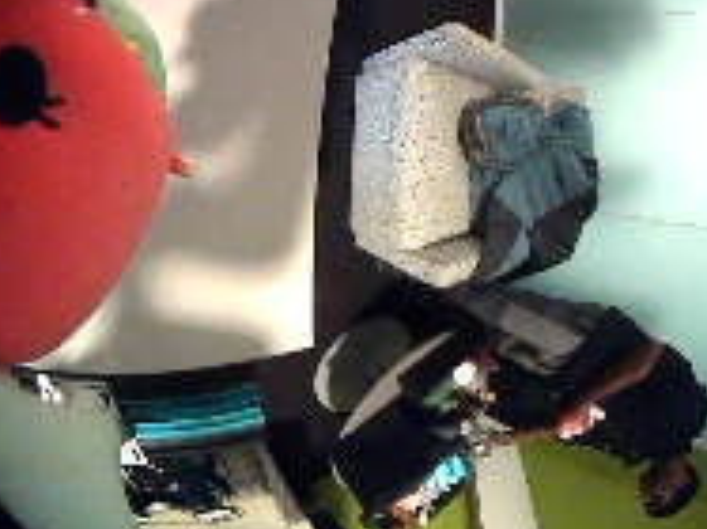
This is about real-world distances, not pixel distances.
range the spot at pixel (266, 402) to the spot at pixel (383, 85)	59.9 in
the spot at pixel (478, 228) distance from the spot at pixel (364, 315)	29.6 in
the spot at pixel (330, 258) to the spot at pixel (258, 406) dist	34.7 in
